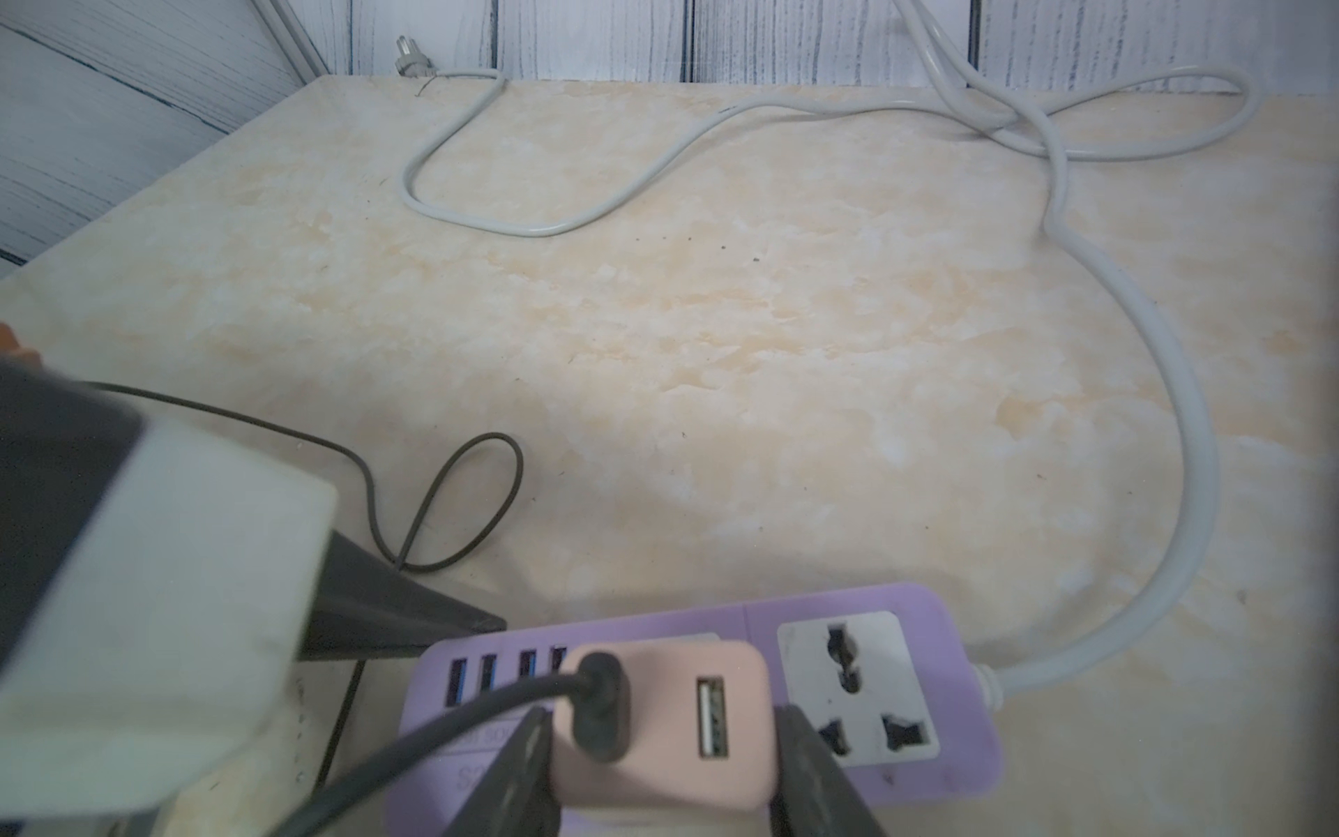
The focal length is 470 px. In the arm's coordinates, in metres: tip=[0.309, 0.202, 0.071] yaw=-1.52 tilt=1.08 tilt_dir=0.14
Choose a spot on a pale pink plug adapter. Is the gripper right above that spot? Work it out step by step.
Pale pink plug adapter: at (699, 759)
Where the gripper would land: (665, 706)
Error right in the image ≈ 0.010 m
Error up in the image ≈ -0.009 m
Image right, in the arm's axes = (cos(yaw), sin(yaw)) = (cos(-1.52), sin(-1.52)) = (0.051, -0.999)
Image up, in the arm's axes = (-sin(yaw), cos(yaw)) = (0.999, 0.051)
Move = error right × image right + error up × image up = 0.010 × (0.051, -0.999) + (-0.009) × (0.999, 0.051) = (-0.008, -0.010) m
Target = tip + move = (0.309, 0.202) + (-0.008, -0.010) = (0.301, 0.192) m
Length of the move = √((-0.008)² + (-0.010)²) = 0.013 m
Lined up (within 0.02 m)? 0.013 < 0.02, so yes
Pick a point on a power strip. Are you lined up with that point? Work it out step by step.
Power strip: at (862, 652)
Where the gripper would land: (665, 706)
Error right in the image ≈ 0.046 m
Error up in the image ≈ 0.014 m
Image right, in the arm's axes = (cos(yaw), sin(yaw)) = (cos(-1.52), sin(-1.52)) = (0.051, -0.999)
Image up, in the arm's axes = (-sin(yaw), cos(yaw)) = (0.999, 0.051)
Move = error right × image right + error up × image up = 0.046 × (0.051, -0.999) + 0.014 × (0.999, 0.051) = (0.016, -0.045) m
Target = tip + move = (0.309, 0.202) + (0.016, -0.045) = (0.325, 0.157) m
Length of the move = √(0.016² + (-0.045)²) = 0.048 m
Lined up (within 0.02 m)? 0.048 ≥ 0.02, so no
